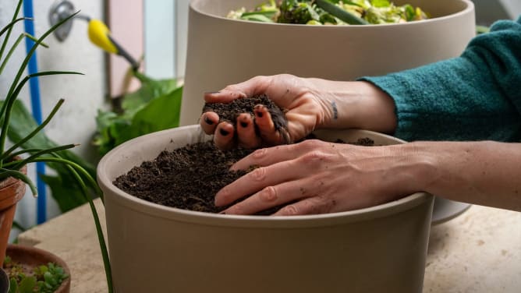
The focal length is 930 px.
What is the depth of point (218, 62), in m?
1.087
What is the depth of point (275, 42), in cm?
104.0
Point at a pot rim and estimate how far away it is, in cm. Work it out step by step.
Pixel: (242, 218)
Edge pixels: (100, 185), (432, 199)
Size in pixels = sqrt((432 - 100)^2 + (199 - 185)^2) = 332 px
True size: about 27.0 cm
Distance = focal length * true size / size in pixels = 930 * 27.0 / 332 = 75.6 cm
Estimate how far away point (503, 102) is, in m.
1.101
